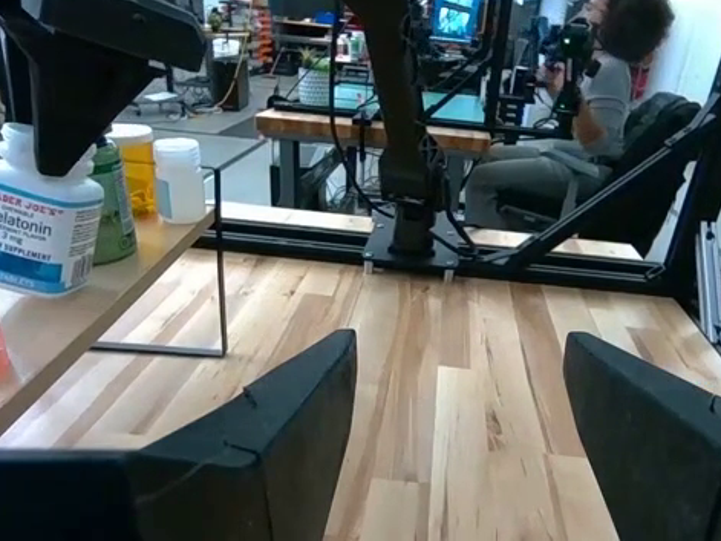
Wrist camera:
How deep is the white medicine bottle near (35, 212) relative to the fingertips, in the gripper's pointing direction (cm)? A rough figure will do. ~15 cm
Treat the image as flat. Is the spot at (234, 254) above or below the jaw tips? above
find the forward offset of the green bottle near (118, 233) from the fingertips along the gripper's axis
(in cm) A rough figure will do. ~21 cm
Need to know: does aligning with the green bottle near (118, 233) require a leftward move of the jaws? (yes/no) yes
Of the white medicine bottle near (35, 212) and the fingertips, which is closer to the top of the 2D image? the white medicine bottle near (35, 212)
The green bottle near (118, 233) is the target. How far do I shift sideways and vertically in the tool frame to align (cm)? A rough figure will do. 21 cm left and 3 cm down
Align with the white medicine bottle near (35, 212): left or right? left
